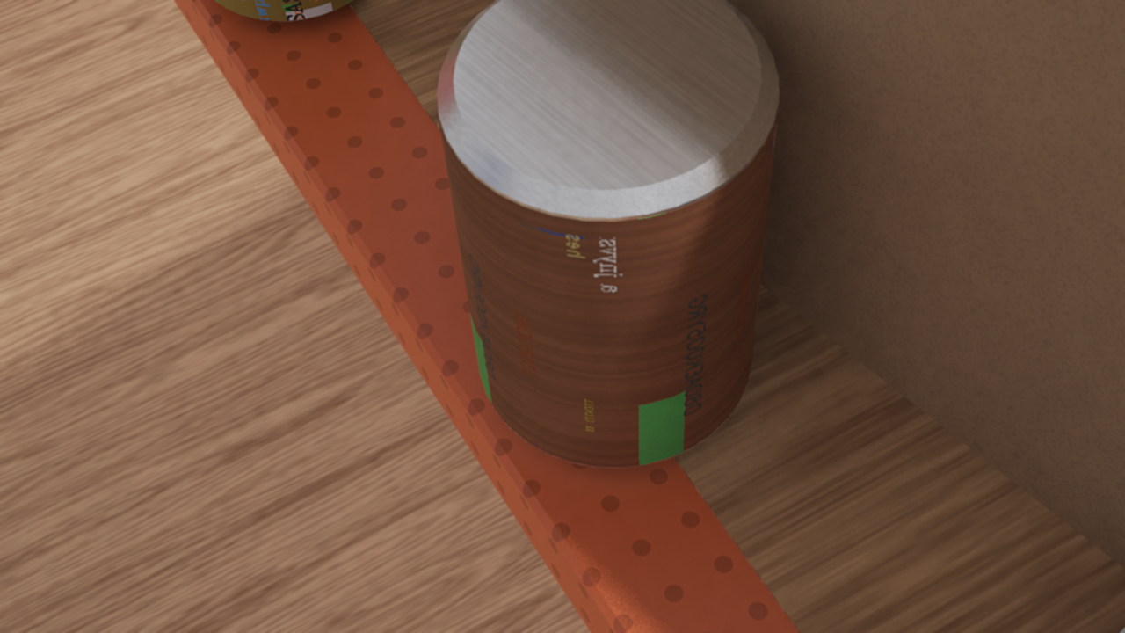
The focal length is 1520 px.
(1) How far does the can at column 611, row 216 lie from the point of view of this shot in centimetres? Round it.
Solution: 31
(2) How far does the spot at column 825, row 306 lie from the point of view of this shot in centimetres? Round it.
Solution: 41
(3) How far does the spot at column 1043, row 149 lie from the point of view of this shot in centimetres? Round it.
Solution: 31
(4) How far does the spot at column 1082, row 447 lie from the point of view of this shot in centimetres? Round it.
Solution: 36
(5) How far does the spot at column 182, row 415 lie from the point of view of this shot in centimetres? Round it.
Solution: 143
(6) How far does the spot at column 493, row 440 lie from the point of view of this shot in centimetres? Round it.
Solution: 40
